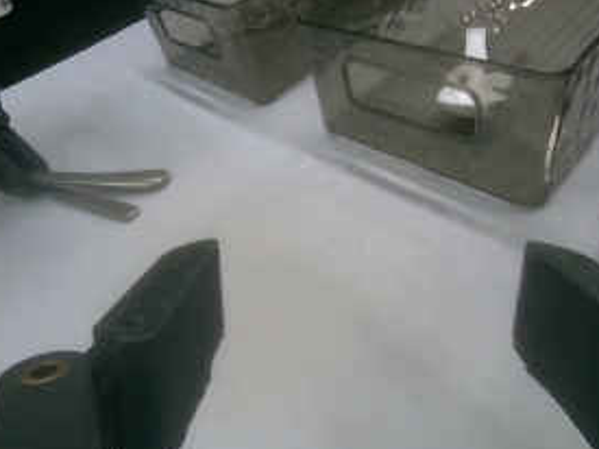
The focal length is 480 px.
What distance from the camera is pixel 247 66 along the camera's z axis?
0.341 m

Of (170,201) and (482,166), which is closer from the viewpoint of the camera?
(482,166)

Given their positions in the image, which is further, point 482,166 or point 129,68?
point 129,68

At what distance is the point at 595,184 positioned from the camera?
0.778ft

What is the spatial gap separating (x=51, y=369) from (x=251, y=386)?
0.484 feet

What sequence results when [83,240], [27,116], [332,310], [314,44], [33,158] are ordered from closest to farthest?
[332,310], [314,44], [83,240], [33,158], [27,116]

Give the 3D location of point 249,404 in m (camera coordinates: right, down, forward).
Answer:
(-0.021, 0.076, 0.199)

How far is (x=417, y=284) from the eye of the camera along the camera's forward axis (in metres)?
0.221

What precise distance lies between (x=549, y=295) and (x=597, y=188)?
0.187 meters

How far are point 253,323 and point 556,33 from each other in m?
0.302

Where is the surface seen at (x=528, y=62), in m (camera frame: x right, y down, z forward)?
(0.159, -0.112, 0.321)

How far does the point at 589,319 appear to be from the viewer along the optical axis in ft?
0.245

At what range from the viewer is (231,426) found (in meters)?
0.194

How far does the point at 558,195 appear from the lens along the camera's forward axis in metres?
0.238

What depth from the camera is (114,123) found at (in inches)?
15.53

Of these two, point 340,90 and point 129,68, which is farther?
point 129,68

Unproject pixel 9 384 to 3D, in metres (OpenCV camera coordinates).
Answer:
(-0.037, 0.021, 0.063)

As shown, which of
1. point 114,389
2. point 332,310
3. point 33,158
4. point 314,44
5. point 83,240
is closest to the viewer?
point 114,389

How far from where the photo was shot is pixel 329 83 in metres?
0.283

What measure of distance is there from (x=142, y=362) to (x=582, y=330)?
7.0 cm

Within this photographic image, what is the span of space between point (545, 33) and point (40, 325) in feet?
1.258

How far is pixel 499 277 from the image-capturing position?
0.212 meters

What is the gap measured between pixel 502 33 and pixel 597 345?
1.124 ft
